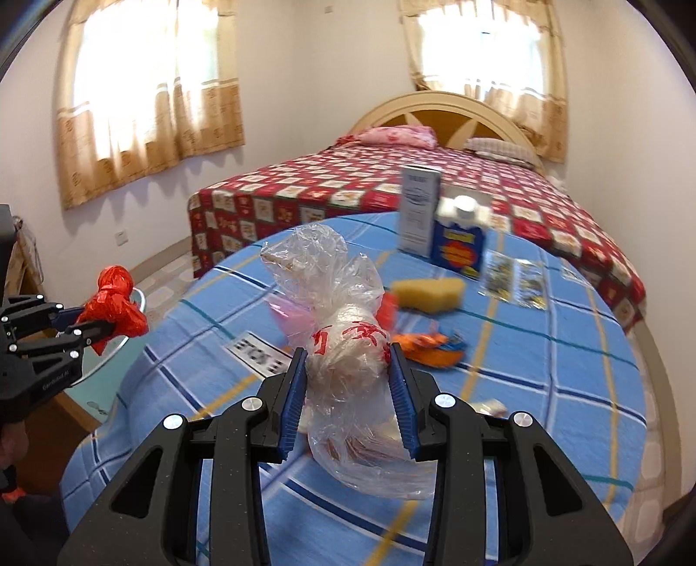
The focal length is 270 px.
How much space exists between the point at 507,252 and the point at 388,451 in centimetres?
37.5

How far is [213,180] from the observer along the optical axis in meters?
1.89

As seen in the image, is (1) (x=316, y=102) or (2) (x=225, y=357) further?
(1) (x=316, y=102)

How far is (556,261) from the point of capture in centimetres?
33.7

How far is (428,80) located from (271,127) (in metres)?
1.57

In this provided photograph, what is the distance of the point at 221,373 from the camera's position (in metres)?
0.21

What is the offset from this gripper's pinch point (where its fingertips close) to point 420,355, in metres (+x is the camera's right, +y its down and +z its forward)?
(0.063, 0.021, 0.085)

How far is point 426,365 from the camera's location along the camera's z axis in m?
0.22

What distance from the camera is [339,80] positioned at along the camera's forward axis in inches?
86.71

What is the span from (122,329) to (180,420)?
180mm

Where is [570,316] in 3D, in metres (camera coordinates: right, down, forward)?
(0.279, 0.038, 0.242)

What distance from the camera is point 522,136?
167.3cm

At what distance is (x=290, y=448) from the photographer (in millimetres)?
69

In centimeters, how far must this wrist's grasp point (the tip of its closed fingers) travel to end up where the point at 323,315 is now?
2.5

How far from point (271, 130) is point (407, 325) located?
2.63 m

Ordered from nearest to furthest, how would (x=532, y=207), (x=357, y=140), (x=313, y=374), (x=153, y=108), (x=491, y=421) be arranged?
(x=491, y=421) → (x=313, y=374) → (x=532, y=207) → (x=153, y=108) → (x=357, y=140)

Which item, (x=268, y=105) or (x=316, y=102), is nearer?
(x=268, y=105)

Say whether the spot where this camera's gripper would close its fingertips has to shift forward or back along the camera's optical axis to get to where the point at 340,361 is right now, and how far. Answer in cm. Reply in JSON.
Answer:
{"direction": "back", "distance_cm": 2.3}

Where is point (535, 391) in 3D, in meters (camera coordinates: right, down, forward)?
(0.166, 0.091, 0.176)

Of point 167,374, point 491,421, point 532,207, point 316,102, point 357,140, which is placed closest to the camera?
point 491,421

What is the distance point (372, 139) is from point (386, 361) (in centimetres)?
219.5

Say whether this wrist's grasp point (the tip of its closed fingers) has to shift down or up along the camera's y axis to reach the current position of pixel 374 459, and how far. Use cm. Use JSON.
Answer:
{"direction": "down", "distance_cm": 5.2}

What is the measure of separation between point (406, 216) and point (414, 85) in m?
2.43

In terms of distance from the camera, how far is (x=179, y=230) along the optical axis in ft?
5.71

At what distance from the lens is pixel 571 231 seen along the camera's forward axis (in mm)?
481

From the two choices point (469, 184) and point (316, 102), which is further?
point (316, 102)

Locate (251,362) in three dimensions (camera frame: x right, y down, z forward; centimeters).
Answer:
(-8.2, 6.9, 22.5)
